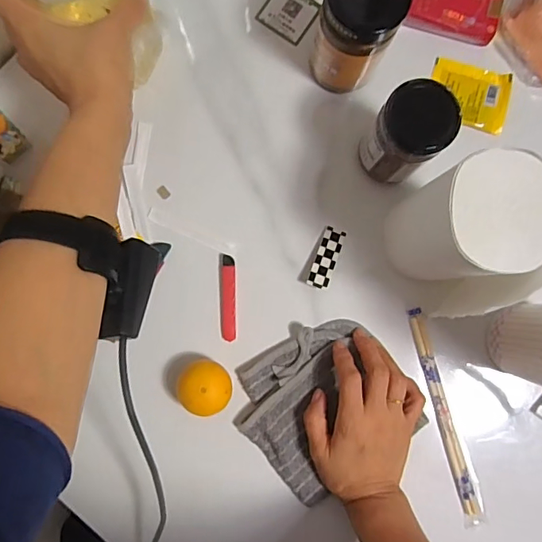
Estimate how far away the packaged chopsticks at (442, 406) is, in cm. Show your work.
Opposite edges: (414, 308), (478, 524)
True size across the view ≈ 21.4 cm
Size in pixels = √((478 - 414)² + (524 - 308)²) = 225 px
Focal length ≈ 480 px
Distance from the camera = focal length · true size / size in pixels = 480 · 21.4 / 225 = 45.7 cm
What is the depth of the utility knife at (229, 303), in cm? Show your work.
Opposite edges: (228, 255), (229, 341)
True size across the view ≈ 8.2 cm
Size in pixels = √((229 - 228)² + (341 - 255)²) = 86 px
Distance from the camera = focal length · true size / size in pixels = 480 · 8.2 / 86 = 45.8 cm
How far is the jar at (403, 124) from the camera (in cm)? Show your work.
Opposite edges: (360, 164), (452, 93)
True size across the view ≈ 10.1 cm
Size in pixels = √((452 - 360)² + (164 - 93)²) = 116 px
Distance from the camera = focal length · true size / size in pixels = 480 · 10.1 / 116 = 41.8 cm
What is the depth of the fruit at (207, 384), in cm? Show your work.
Opposite edges: (203, 357), (203, 417)
True size across the view ≈ 5.3 cm
Size in pixels = 417 - 357 = 60 px
Distance from the camera = focal length · true size / size in pixels = 480 · 5.3 / 60 = 42.4 cm
